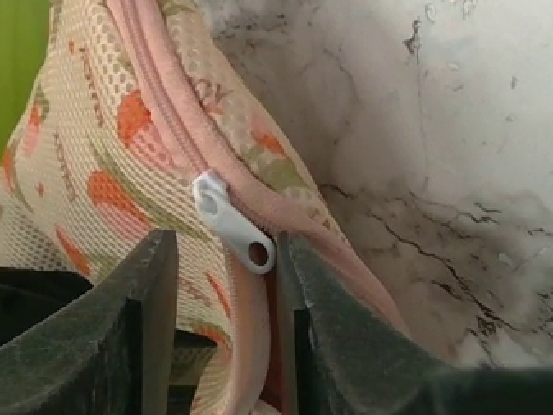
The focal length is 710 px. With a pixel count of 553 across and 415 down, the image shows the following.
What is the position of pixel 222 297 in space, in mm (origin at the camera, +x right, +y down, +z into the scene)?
(-13, 22, 177)

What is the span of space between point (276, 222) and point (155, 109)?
0.139ft

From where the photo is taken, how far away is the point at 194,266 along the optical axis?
182mm

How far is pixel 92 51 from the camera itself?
0.629 ft

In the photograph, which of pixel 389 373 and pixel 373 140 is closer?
pixel 389 373

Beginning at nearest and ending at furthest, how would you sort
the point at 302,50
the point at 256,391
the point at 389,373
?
the point at 389,373 → the point at 256,391 → the point at 302,50

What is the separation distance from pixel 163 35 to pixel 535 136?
9.3cm

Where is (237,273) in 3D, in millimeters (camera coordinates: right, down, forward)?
(-9, 15, 165)

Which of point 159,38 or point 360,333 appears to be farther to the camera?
point 159,38

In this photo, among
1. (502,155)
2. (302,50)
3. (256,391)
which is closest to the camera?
(502,155)

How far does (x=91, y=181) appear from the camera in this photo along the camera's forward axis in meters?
0.210

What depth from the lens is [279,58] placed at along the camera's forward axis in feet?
0.757

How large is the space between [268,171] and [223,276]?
0.027m

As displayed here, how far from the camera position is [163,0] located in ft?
0.617

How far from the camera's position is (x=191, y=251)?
0.180 m

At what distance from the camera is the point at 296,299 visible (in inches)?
4.16

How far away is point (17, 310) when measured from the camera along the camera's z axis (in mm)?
234

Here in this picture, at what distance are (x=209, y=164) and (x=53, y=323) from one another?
0.078 m

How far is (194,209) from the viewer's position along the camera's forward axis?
0.170 m

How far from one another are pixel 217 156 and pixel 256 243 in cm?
2.2

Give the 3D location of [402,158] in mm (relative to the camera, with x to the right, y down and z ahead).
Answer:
(33, -13, 187)

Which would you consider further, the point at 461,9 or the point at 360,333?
the point at 461,9
